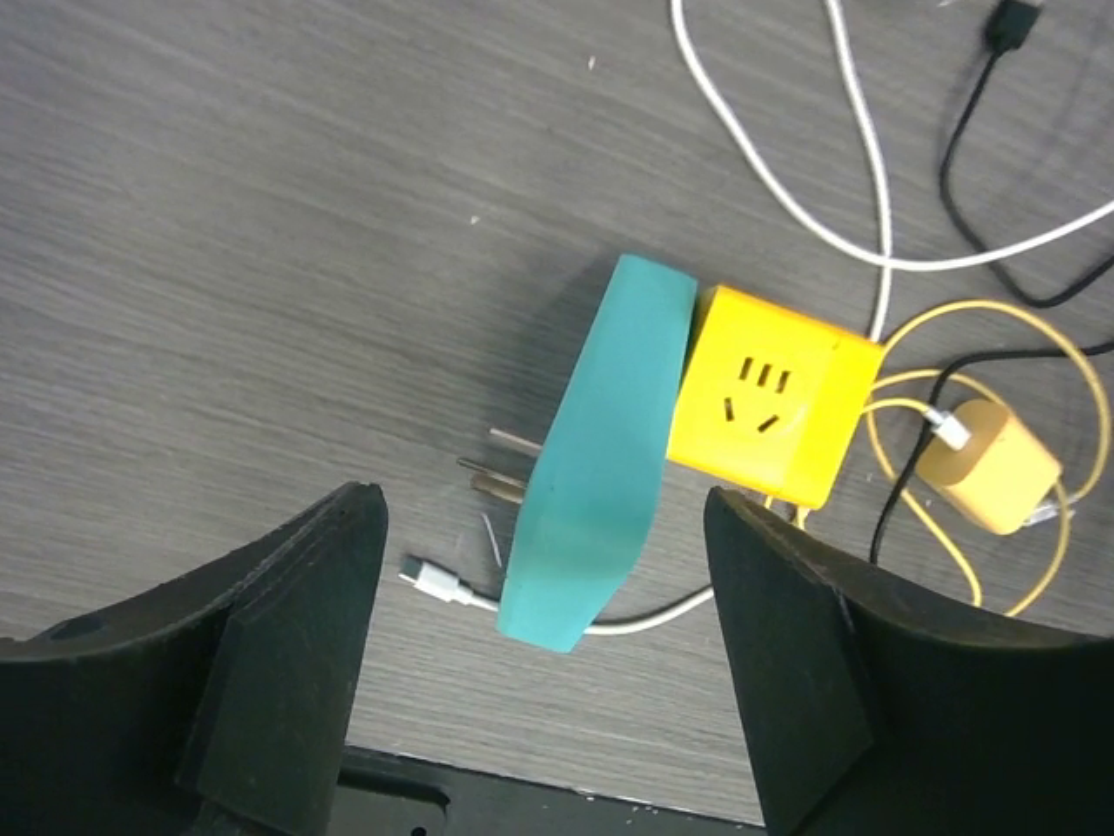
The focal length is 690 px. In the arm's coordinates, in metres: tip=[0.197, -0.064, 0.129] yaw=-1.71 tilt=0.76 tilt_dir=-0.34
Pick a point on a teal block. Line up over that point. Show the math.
Teal block: at (589, 505)
Spot straight below the gripper: (488, 425)
Gap right in the picture ≈ 0.017 m
Gap up in the picture ≈ -0.008 m
Picture right, in the arm's axes = (cos(yaw), sin(yaw)) = (cos(-1.71), sin(-1.71)) = (-0.139, -0.990)
Picture up, in the arm's axes = (-sin(yaw), cos(yaw)) = (0.990, -0.139)
Move = gap right × picture right + gap up × picture up = 0.017 × (-0.139, -0.990) + (-0.008) × (0.990, -0.139) = (-0.010, -0.016) m
Goal = tip + move = (0.197, -0.064) + (-0.010, -0.016) = (0.187, -0.080) m
Distance to move = √((-0.010)² + (-0.016)²) = 0.019 m
Lined up before moving (within 0.02 m)? 0.019 < 0.02, so yes
